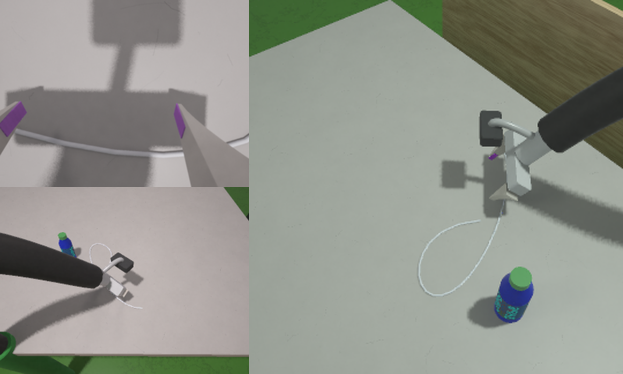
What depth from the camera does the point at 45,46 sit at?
12.4 cm

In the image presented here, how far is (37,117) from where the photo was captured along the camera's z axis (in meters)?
0.12

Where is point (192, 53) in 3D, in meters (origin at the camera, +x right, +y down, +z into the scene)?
(0.054, -0.032, 0.117)

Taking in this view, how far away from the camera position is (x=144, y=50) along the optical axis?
0.392 ft

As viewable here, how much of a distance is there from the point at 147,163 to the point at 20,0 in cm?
16.0

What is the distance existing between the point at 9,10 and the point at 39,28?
0.03 metres

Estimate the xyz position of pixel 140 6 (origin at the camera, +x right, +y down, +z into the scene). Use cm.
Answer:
(1.3, -6.8, 11.9)

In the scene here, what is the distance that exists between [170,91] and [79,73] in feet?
0.24

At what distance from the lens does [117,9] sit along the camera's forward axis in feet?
0.40

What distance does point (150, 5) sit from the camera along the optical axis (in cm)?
11.9

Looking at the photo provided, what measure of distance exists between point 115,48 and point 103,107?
0.05m

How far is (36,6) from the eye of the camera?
0.12m

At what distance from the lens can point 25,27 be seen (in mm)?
125

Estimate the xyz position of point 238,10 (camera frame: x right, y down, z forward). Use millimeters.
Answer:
(90, -66, 115)

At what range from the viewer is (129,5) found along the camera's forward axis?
0.393ft

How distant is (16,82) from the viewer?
0.412 feet
